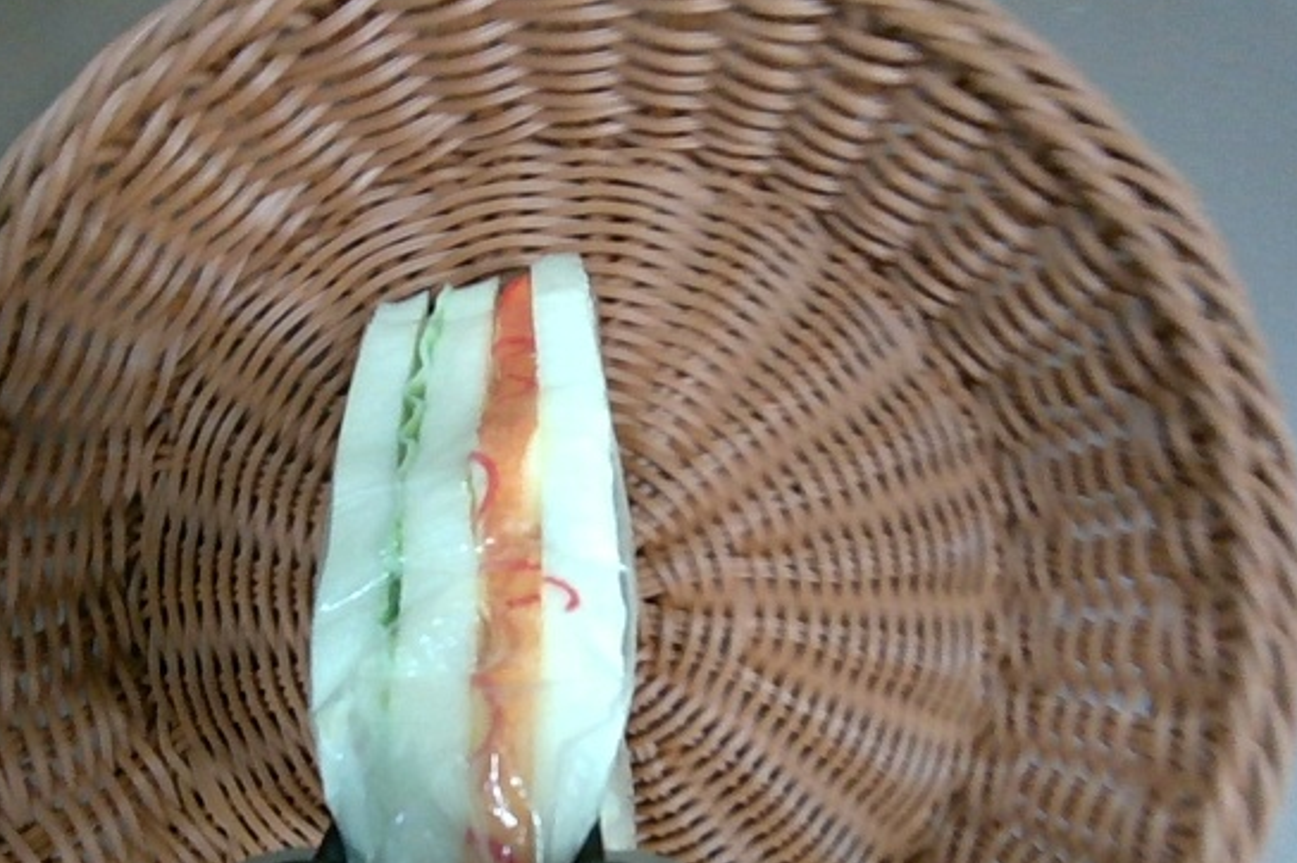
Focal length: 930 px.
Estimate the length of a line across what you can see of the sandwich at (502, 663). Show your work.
Physical size ≈ 5.2 cm
Edge pixels: (311, 663), (635, 663)
Size in the image = 635 - 311 = 324 px
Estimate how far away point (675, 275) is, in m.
0.22
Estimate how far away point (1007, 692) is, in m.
0.23
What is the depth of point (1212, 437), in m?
0.18
